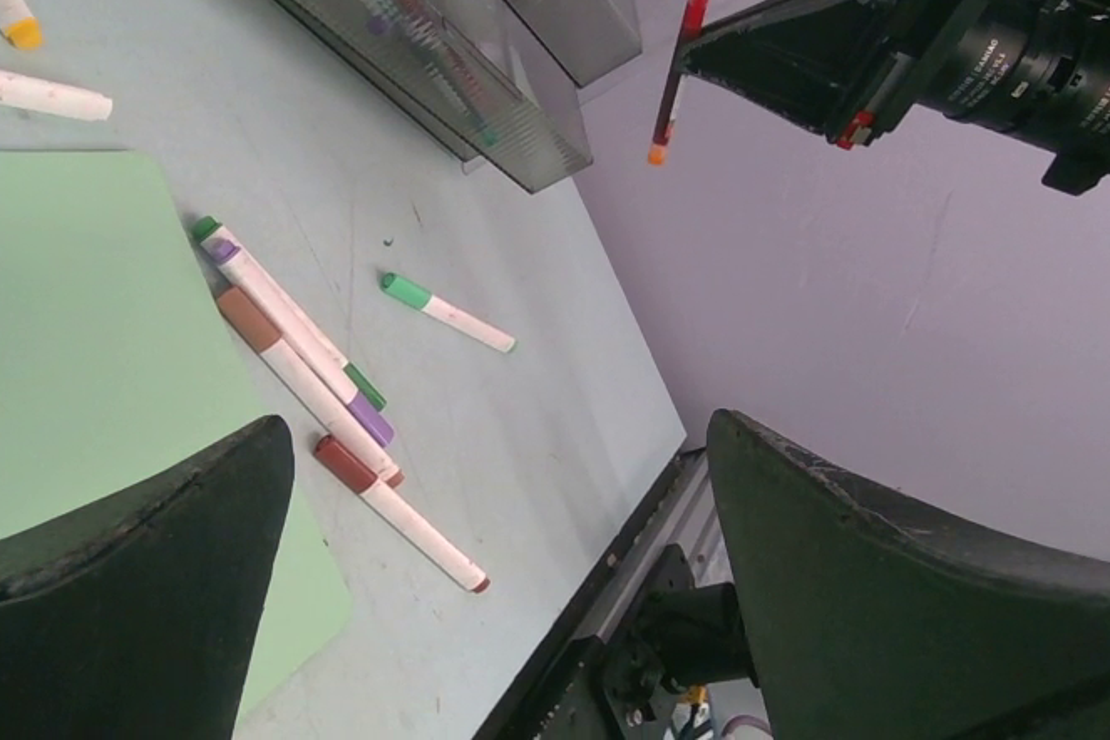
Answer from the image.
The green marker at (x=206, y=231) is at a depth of 12.4 inches.
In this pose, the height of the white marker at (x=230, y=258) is 0.6 inches.
